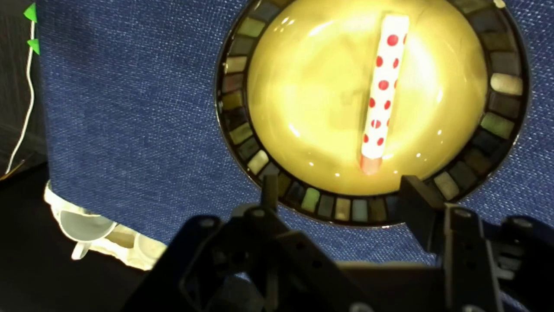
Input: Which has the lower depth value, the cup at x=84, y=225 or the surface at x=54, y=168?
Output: the surface at x=54, y=168
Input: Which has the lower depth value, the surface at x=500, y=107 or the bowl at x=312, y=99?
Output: the surface at x=500, y=107
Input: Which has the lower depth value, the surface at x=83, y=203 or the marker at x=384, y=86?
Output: the marker at x=384, y=86
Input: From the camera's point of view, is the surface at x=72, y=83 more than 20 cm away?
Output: yes
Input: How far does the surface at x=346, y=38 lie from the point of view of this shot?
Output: 22.7 cm
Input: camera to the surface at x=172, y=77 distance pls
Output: 29.1 cm
